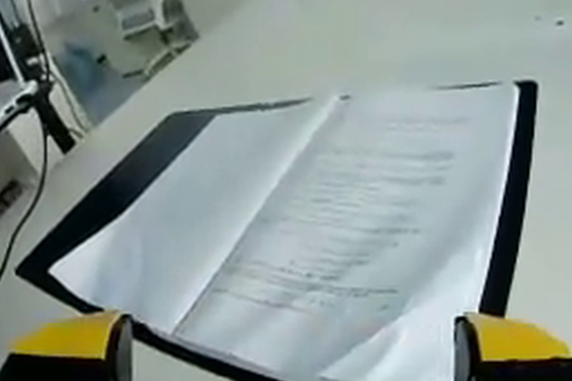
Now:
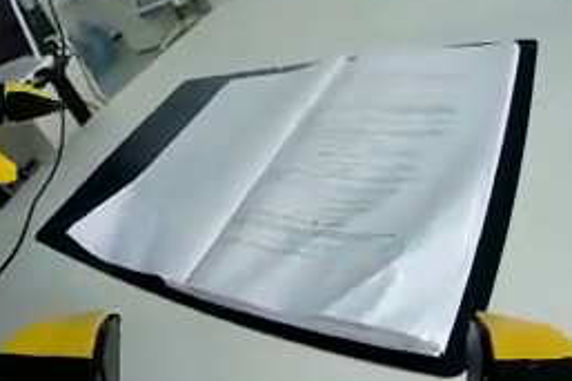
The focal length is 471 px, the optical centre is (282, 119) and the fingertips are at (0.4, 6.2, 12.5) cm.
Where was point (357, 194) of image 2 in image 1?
[354, 246]
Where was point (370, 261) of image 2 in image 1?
[370, 319]
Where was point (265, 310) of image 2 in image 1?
[261, 367]
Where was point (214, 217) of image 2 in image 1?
[202, 264]
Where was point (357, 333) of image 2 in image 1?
out of view
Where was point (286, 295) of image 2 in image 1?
[281, 352]
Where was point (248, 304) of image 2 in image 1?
[242, 359]
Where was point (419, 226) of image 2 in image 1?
[420, 282]
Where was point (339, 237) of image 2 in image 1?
[336, 291]
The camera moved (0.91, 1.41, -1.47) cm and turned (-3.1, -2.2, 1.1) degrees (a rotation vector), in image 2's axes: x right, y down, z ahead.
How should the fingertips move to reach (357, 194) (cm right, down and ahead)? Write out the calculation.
In image 1: (354, 246)
Lens distortion: too large to triangulate
Depth ≈ 31.8 cm
Right of the camera ≈ 5.2 cm
Down from the camera ≈ 5.2 cm
From the fingertips = (right, down, depth) - fingertips = (5.2, 5.2, 31.8) - (0.4, 6.2, 12.5) = (4.8, -1.0, 19.3) cm
Between the fingers? no
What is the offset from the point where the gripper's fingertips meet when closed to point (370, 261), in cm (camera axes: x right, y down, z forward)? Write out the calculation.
In image 1: (370, 319)
Lens distortion: too large to triangulate
Depth ≈ 25.5 cm
Right of the camera ≈ 5.0 cm
Down from the camera ≈ 8.0 cm
From the fingertips = (right, down, depth) - fingertips = (5.0, 8.0, 25.5) - (0.4, 6.2, 12.5) = (4.6, 1.8, 13.0) cm
Between the fingers? no
